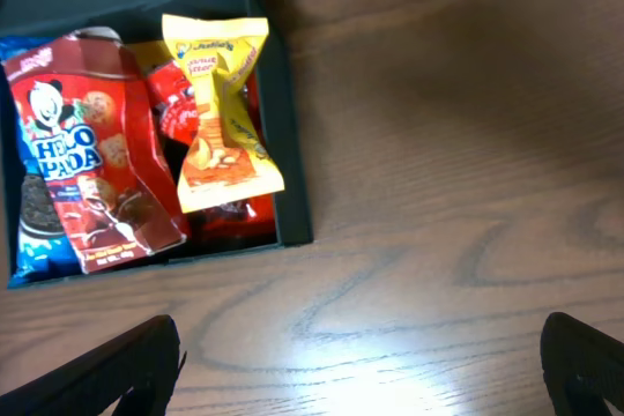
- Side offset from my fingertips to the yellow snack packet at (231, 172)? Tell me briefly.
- Best guess: 7.3 cm to the left.
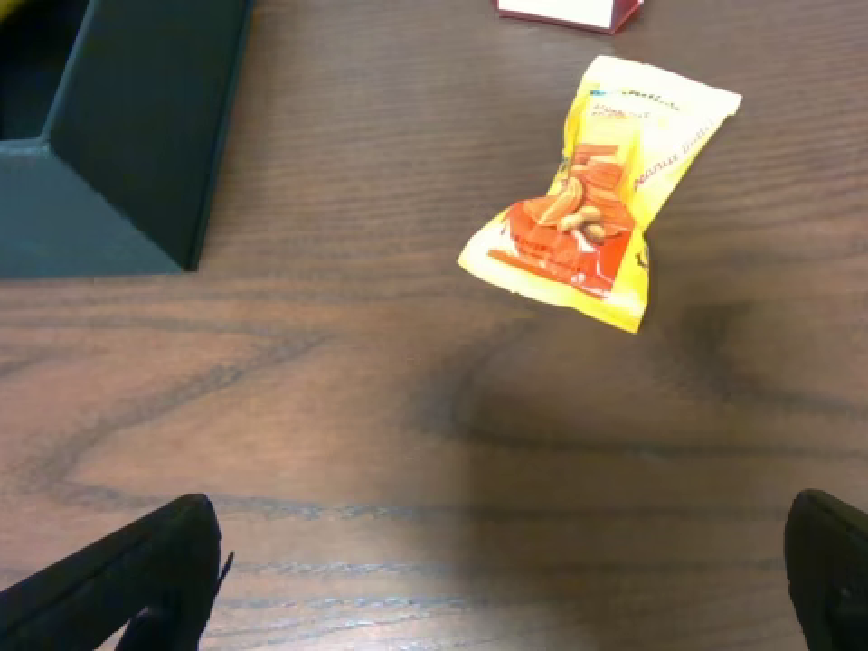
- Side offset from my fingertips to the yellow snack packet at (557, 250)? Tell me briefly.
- Best guess: 2.1 cm to the right.
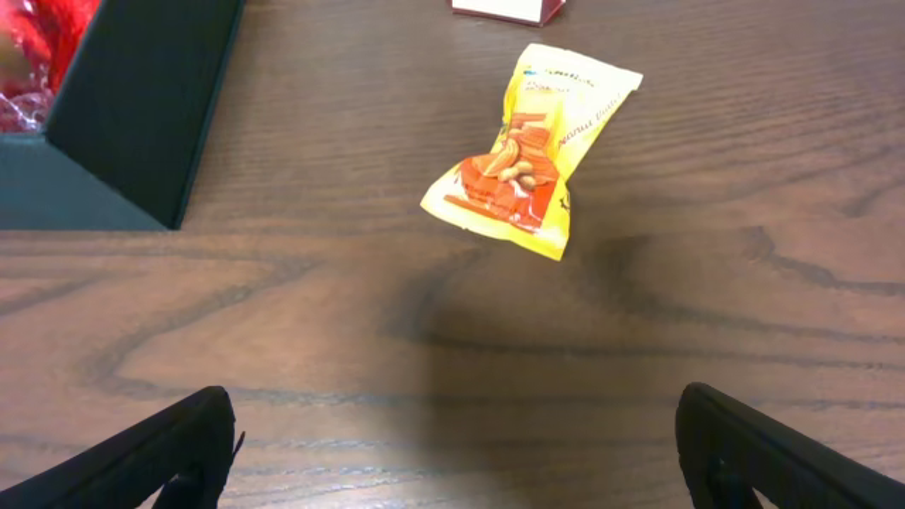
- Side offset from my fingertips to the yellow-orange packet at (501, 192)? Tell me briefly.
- Best guess: 2.2 cm to the right.
